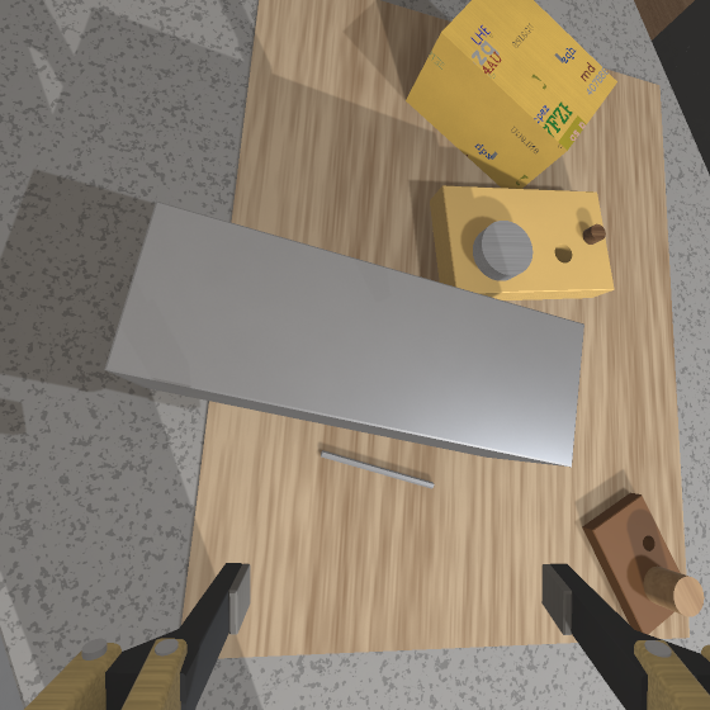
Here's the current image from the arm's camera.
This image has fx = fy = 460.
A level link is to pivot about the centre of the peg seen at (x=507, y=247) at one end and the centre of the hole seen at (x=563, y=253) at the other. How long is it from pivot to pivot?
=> 5 cm
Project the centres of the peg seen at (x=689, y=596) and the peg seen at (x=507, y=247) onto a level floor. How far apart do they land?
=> 23 cm
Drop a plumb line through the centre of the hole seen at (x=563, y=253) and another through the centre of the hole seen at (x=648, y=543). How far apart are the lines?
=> 19 cm
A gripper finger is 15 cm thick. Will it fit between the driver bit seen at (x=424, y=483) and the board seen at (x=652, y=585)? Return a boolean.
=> False
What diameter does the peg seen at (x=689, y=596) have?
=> 2 cm
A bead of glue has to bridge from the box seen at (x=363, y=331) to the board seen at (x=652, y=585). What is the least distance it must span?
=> 8 cm
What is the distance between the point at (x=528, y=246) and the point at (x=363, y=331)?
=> 14 cm
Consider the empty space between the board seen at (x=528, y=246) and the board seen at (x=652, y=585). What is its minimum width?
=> 13 cm
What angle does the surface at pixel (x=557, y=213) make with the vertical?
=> 90 deg
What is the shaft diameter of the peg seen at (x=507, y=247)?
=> 3 cm
